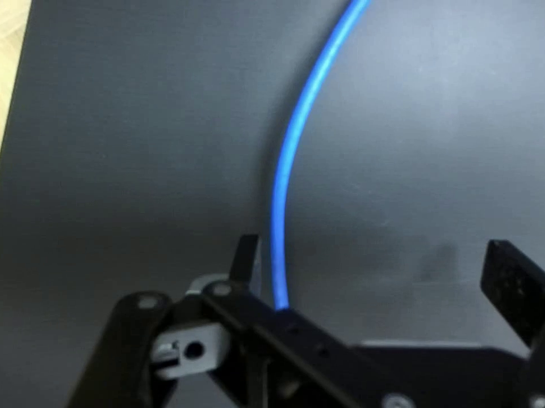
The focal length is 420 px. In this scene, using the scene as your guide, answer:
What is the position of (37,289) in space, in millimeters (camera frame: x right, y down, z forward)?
(-106, 39, 195)

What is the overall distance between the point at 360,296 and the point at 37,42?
0.175 m

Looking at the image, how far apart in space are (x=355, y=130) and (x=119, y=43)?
10.5 cm

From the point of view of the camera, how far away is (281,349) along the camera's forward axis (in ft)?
0.280

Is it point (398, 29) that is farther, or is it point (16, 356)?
point (16, 356)

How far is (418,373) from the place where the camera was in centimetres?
8.6

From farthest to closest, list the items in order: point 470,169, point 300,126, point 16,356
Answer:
point 16,356 > point 470,169 > point 300,126

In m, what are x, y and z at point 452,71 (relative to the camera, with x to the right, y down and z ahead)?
(0.076, -0.056, 0.171)

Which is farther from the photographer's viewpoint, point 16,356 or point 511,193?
point 16,356

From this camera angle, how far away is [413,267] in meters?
0.185

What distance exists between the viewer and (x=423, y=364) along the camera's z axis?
89 millimetres

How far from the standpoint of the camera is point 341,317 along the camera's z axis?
19.0cm

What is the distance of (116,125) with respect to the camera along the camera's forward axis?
0.182m

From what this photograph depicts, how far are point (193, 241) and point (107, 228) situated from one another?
0.038m

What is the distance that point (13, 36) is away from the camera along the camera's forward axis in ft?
3.220

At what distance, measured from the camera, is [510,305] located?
0.137 m

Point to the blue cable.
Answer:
(278, 226)

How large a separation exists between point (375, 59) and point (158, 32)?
9.0 centimetres
